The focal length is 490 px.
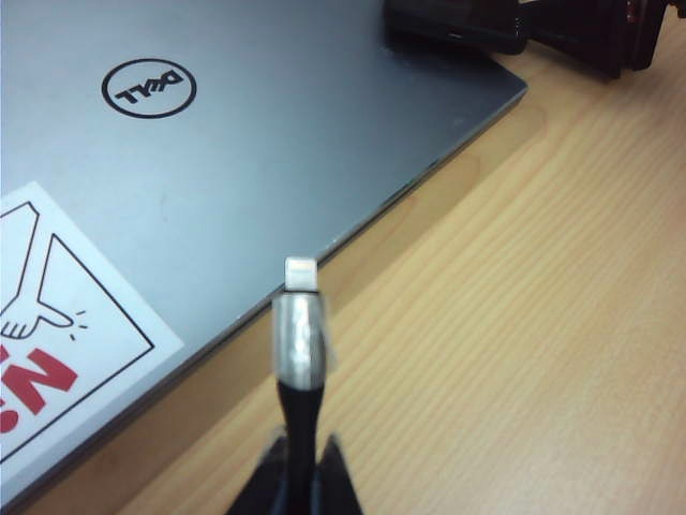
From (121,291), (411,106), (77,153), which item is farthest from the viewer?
(411,106)

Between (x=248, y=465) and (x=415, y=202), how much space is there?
0.139m

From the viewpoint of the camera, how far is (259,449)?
16.8cm

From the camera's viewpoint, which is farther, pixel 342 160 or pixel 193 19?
pixel 193 19

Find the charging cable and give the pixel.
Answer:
(300, 333)

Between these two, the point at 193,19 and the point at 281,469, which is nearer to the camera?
the point at 281,469

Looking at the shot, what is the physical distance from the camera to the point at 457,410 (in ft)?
0.611

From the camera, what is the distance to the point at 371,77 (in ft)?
0.825

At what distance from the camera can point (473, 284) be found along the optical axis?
21.8 cm

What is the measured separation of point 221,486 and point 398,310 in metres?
0.093

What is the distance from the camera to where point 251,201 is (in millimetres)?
198

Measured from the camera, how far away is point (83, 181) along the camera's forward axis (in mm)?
190

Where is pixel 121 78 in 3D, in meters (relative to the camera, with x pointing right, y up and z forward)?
(-0.104, 0.081, 0.221)

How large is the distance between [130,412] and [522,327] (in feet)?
0.508

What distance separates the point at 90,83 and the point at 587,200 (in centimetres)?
24.8

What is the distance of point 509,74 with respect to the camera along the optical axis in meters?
0.271

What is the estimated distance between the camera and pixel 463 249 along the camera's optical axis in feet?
0.747

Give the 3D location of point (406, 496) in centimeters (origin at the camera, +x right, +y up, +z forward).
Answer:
(1.9, -8.1, 16.8)
